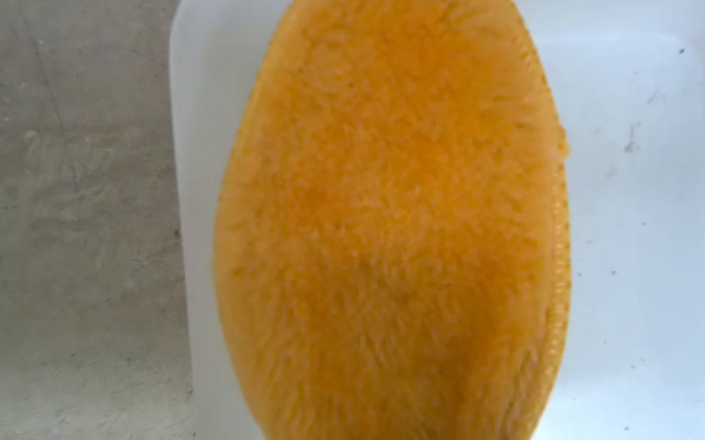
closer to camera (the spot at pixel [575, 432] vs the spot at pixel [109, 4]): the spot at pixel [575, 432]
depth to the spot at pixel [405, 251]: 85 mm
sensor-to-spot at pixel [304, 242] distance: 87 mm
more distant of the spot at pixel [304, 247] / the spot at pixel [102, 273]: the spot at pixel [102, 273]
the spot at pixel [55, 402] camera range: 160 mm
